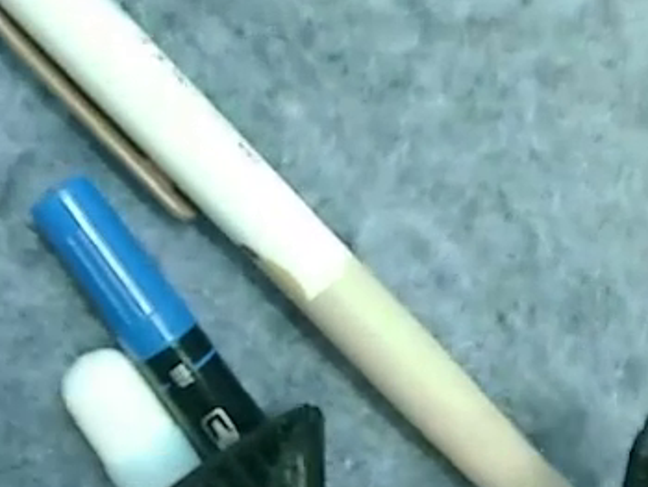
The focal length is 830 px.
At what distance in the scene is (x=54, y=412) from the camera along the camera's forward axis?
0.125 m

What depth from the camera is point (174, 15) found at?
11.4 cm

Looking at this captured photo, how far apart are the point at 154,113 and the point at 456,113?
0.041m

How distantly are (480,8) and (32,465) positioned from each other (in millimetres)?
92

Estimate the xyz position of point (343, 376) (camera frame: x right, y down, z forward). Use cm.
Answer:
(0.3, 2.0, 12.4)

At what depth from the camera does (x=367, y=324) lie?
11.5 centimetres

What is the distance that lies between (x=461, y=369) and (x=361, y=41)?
0.160 ft

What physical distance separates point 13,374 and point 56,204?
0.028m

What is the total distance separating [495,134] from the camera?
118 millimetres

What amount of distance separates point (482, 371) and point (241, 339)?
3.6 centimetres

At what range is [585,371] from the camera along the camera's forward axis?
0.408 ft

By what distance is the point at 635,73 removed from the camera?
0.382 feet

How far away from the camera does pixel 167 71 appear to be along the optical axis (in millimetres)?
109

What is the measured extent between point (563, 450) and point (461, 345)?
2.4 cm

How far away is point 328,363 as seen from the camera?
4.87 inches

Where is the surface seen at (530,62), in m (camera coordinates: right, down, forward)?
(0.029, -0.025, 0.116)

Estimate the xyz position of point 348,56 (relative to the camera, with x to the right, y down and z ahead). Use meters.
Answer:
(0.003, -0.026, 0.115)

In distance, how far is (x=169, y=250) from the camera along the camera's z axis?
0.120m
